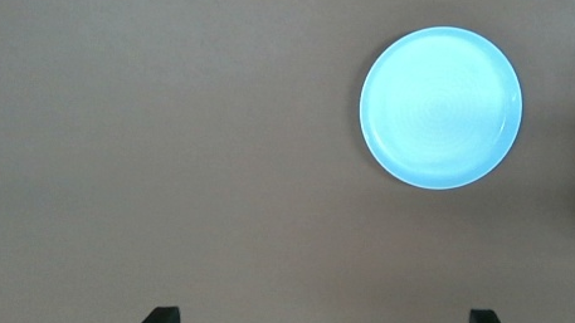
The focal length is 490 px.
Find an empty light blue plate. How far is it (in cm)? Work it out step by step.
Position in the image: (442, 107)
Opposite edges: (359, 108), (522, 108)
Span in pixels = 522 − 359 = 163 px
Real span ≈ 18.8 cm
Depth = focal length × real span ÷ span in pixels = 490 × 18.8 ÷ 163 = 56.5 cm
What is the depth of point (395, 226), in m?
0.60
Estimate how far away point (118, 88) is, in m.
0.57
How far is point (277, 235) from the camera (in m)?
0.60
